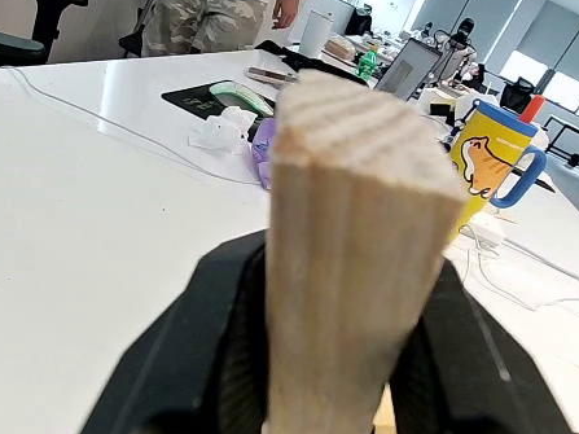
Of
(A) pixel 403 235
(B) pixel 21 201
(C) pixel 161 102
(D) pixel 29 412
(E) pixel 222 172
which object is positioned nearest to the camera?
(A) pixel 403 235

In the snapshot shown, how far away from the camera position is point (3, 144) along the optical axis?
1.229ft

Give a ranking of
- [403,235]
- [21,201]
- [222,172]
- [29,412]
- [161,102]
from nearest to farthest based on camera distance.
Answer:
[403,235] → [29,412] → [21,201] → [222,172] → [161,102]

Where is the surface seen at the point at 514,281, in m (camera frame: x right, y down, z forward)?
(0.316, 0.091, 0.526)

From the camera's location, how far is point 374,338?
64 millimetres

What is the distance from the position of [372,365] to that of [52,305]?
0.832ft

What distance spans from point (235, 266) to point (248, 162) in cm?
46.4

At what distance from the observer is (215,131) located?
0.556 metres

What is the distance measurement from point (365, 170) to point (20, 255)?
0.300 meters

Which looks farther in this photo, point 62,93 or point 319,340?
point 62,93

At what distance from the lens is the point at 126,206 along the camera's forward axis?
0.363 metres

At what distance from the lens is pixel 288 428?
0.264ft

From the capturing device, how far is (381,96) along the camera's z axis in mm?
76

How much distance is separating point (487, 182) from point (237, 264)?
1.673 ft

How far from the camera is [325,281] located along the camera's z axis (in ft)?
0.198

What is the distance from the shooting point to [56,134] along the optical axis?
1.368ft

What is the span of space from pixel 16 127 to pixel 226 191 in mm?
204

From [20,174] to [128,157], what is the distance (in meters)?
0.102

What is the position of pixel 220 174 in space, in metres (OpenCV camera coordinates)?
(-0.080, -0.051, 0.473)

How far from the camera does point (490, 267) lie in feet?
1.750

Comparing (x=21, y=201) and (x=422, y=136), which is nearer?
(x=422, y=136)

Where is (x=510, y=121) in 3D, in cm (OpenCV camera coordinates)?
(27.2, -11.8, 46.2)

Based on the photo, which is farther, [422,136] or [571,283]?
[571,283]
